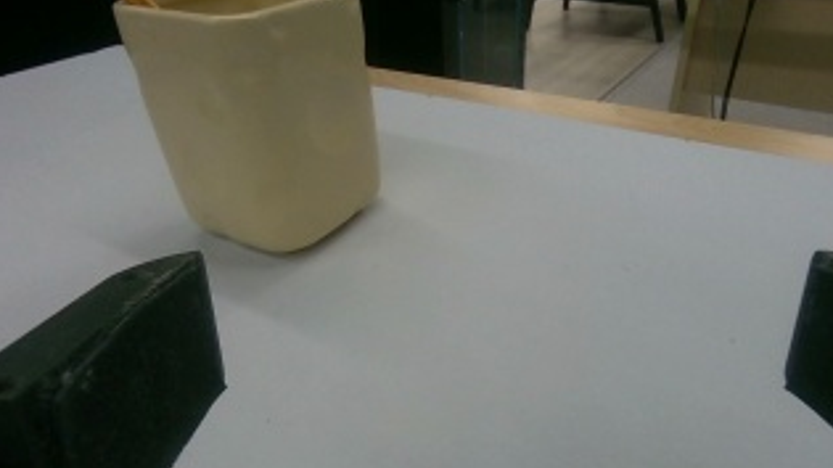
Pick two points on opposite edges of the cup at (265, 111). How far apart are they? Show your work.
True size ≈ 9.8 cm
Edge pixels: (157, 133), (369, 91)
Size in pixels = √((369 − 157)² + (133 − 91)²) = 216 px
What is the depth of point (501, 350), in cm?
22.5
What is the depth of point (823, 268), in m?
0.079
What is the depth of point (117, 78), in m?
0.528
